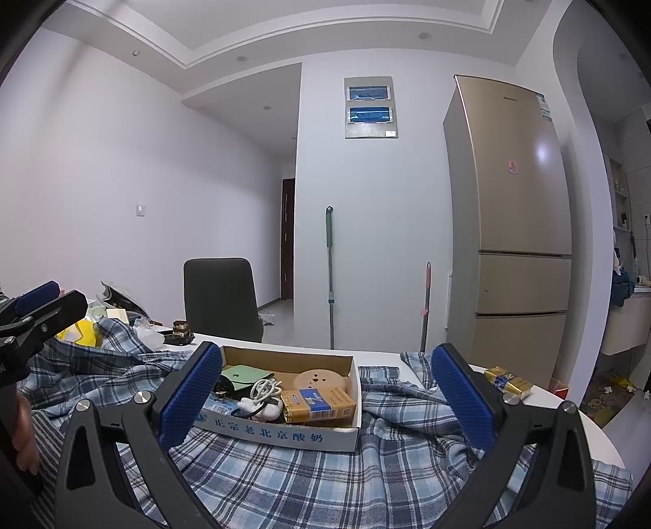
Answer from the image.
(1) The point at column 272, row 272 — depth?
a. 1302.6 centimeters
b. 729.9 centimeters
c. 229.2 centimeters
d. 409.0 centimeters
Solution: d
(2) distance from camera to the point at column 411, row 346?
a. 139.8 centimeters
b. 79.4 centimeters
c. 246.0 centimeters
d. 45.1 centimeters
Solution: a
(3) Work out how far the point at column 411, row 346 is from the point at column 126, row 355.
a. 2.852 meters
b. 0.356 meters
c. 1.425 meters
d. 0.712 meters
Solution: c
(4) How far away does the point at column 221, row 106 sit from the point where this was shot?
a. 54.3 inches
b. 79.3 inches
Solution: b
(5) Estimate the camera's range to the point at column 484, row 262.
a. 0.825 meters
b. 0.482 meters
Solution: a
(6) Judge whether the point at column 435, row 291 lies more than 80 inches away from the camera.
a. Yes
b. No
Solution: b
